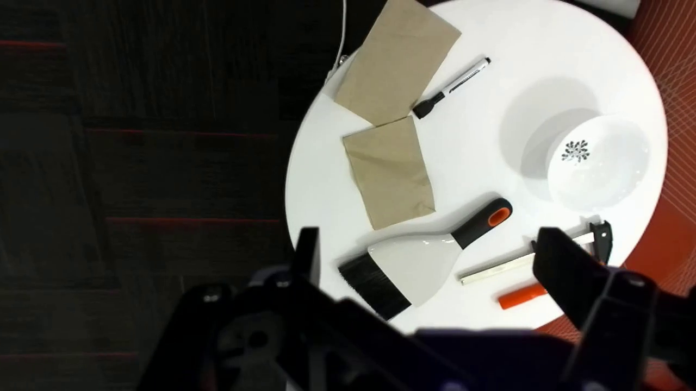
Q: is the point at column 175, row 46 nearer to camera compared to the point at column 336, row 210
Reply YES or NO.
A: NO
Q: Next, the distance between the point at column 175, row 46 and the point at column 281, row 230.
A: Looks like 0.68 metres.
Q: How long would a straight line from the point at column 151, row 125 to the point at column 218, row 219 be?
A: My estimate is 0.38 metres.
Q: How far back from the lens is the point at column 125, row 125?
A: Looks like 1.27 metres.
Q: How far does the camera sit from the point at column 218, row 219?
A: 1.43 metres, roughly.
Q: Report the depth value at the point at column 281, row 230.
A: That's 1.46 metres.
Q: Tell me how far into the scene the point at column 181, row 241 sits, measured from the camera.
A: Somewhere near 1.45 metres.
Q: Tell me the distance from the viewpoint to the point at column 151, row 125.
A: I'd estimate 1.27 metres.
